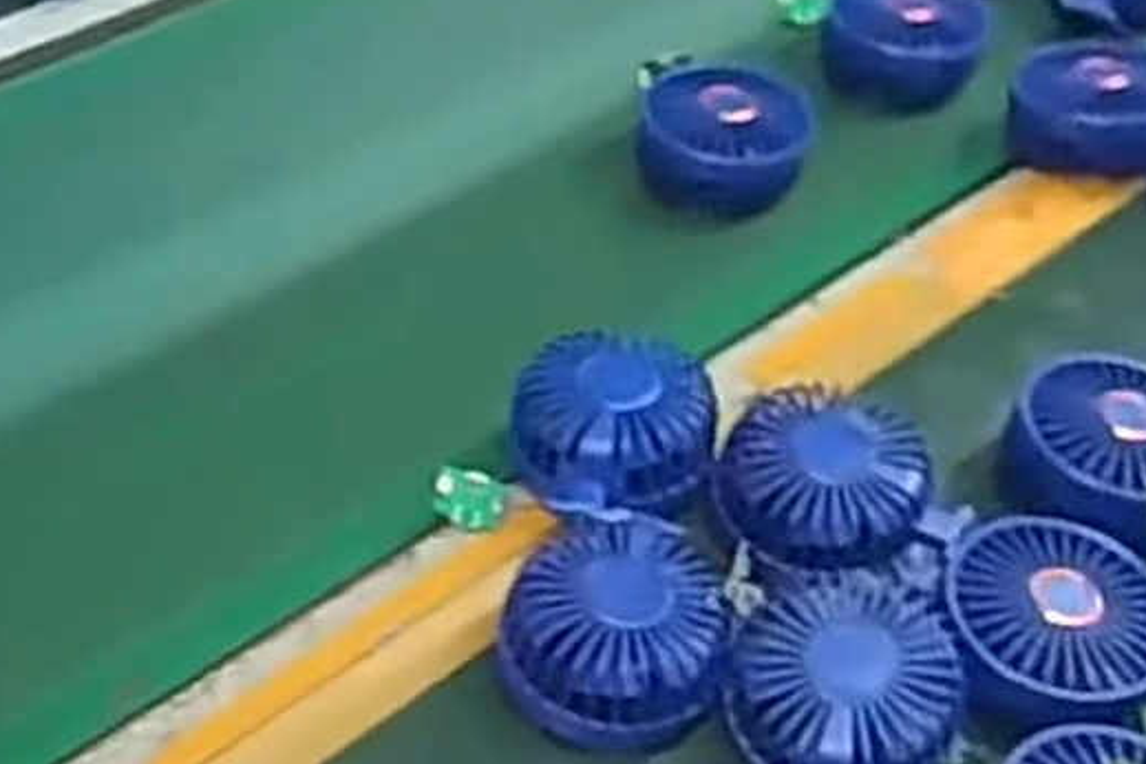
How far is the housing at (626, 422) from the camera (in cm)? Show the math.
Edge pixels: (508, 419), (718, 419)
Actual span ≈ 9.0 cm
Span in pixels = 718 - 508 = 210 px
Focal length ≈ 1670 px
Distance = focal length · actual span / span in pixels = 1670 · 9.0 / 210 = 71.6 cm
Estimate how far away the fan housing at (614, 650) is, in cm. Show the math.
Edge pixels: (614, 514), (614, 755)
Actual span ≈ 9.5 cm
Span in pixels = 755 - 514 = 241 px
Distance = focal length · actual span / span in pixels = 1670 · 9.5 / 241 = 65.8 cm
